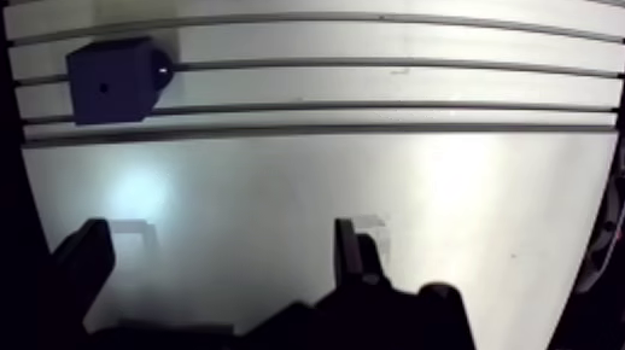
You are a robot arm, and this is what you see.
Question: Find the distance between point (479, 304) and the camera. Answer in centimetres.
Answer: 65.8 cm

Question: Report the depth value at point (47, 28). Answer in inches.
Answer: 17.5 in

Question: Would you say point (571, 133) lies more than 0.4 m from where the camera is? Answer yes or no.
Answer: Yes

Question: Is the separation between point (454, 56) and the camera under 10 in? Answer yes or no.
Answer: No

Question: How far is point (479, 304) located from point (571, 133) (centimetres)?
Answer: 29.1 cm

